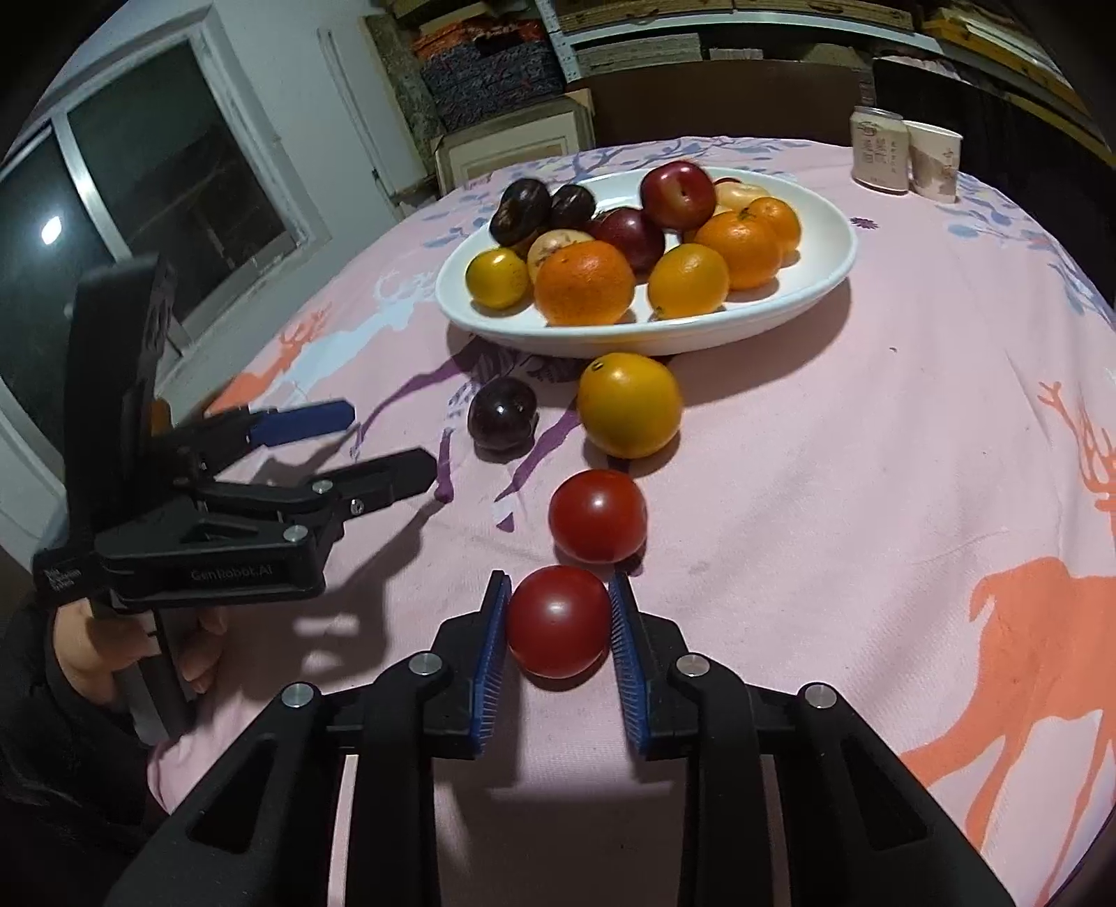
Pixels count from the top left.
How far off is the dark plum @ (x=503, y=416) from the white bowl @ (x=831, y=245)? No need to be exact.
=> Looks like 20 cm.
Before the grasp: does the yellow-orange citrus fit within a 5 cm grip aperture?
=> Yes
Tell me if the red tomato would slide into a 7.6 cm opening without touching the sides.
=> Yes
